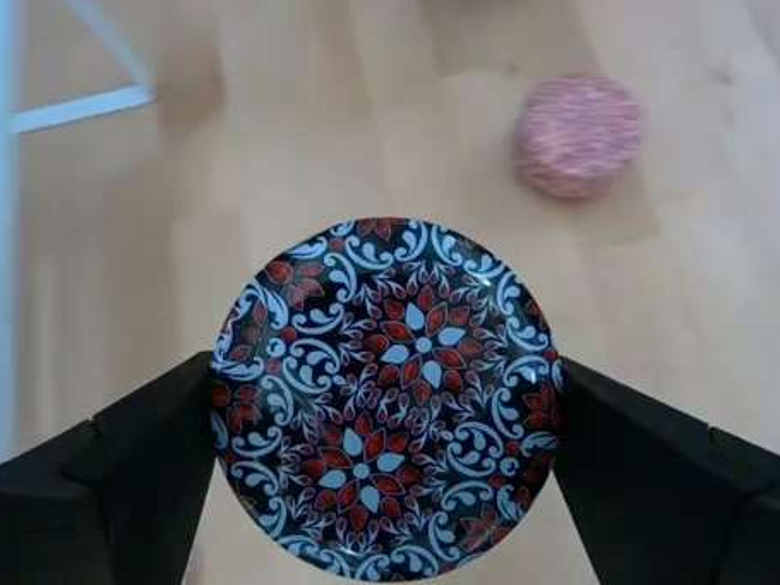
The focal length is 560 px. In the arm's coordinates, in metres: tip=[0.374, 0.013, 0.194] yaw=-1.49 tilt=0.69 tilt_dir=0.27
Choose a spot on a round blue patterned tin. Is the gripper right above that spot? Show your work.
Round blue patterned tin: at (388, 373)
Spot straight below the gripper: (378, 378)
Offset right in the image ≈ 0.003 m
Offset up in the image ≈ -0.002 m
Image right, in the arm's axes = (cos(yaw), sin(yaw)) = (cos(-1.49), sin(-1.49)) = (0.081, -0.997)
Image up, in the arm's axes = (-sin(yaw), cos(yaw)) = (0.997, 0.081)
Move = offset right × image right + offset up × image up = 0.003 × (0.081, -0.997) + (-0.002) × (0.997, 0.081) = (-0.002, -0.003) m
New position = tip + move = (0.374, 0.013) + (-0.002, -0.003) = (0.372, 0.010) m
Distance to move = √((-0.002)² + (-0.003)²) = 0.004 m
Lined up (within 0.02 m)? 0.004 < 0.02, so yes
